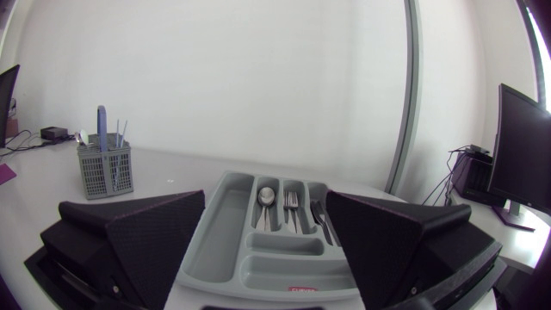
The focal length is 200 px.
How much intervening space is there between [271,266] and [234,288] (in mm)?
75

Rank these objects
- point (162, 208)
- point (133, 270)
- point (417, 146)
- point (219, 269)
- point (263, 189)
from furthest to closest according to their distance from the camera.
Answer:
point (417, 146), point (263, 189), point (219, 269), point (162, 208), point (133, 270)

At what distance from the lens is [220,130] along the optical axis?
78.9 cm

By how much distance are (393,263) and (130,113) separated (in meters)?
0.993

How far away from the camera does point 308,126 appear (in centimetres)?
80.4

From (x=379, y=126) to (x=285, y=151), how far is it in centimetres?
46.9

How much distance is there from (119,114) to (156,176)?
49.1cm

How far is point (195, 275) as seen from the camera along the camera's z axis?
22.9cm

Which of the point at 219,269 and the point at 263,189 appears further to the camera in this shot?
the point at 263,189

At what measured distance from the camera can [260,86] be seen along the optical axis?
75.9 centimetres

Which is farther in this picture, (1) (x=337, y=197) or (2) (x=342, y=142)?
(2) (x=342, y=142)

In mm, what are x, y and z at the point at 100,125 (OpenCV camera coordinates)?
(-374, -45, 318)

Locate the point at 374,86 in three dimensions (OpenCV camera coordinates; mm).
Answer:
(494, -271, 778)

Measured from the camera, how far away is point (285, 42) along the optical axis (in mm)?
722

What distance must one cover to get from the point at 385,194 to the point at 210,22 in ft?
3.198

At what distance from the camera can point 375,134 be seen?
32.62 inches

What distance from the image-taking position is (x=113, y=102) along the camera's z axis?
2.376ft

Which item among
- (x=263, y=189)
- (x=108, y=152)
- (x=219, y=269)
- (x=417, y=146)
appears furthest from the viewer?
(x=417, y=146)

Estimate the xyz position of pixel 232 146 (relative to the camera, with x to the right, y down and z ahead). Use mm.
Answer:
(-144, 7, 807)

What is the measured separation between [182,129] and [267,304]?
2.415ft

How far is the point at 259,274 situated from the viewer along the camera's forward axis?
0.820 ft

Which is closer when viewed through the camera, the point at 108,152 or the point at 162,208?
the point at 162,208

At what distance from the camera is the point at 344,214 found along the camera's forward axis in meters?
0.080
